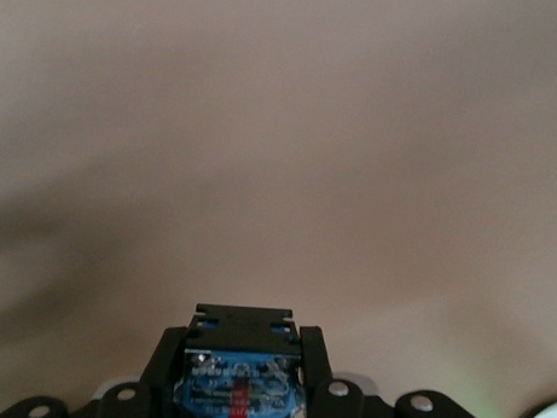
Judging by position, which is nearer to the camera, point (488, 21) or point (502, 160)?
point (488, 21)

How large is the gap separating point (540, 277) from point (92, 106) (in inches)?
18.41

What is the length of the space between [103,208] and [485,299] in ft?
1.285

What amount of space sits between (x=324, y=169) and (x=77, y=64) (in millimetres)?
212

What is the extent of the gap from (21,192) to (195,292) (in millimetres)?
174

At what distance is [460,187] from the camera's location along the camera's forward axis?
1.416 feet

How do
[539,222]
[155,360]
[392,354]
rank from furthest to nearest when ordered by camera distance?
[392,354], [539,222], [155,360]

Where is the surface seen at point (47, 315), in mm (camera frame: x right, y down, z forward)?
(-213, 98, 432)

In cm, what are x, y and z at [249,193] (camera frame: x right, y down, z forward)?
(-2.5, -1.3, 40.4)

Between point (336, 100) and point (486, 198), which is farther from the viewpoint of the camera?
point (486, 198)

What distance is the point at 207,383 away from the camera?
0.461 feet

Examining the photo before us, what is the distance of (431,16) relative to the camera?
0.357 m

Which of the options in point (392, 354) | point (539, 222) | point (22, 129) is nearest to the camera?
point (22, 129)

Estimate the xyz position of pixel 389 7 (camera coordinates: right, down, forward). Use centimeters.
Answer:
(8.5, -15.5, 35.0)

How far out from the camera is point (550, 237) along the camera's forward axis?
47.4 cm

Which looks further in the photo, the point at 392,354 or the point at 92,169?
the point at 392,354

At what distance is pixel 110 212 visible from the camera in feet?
1.293

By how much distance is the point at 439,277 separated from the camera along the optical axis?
476 millimetres

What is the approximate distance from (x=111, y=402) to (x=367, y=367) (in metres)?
0.445

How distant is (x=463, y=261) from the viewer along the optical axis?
0.471 m

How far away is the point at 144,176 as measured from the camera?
1.261 ft

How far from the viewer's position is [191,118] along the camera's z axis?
36.8 cm

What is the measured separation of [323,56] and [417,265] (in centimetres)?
22.8
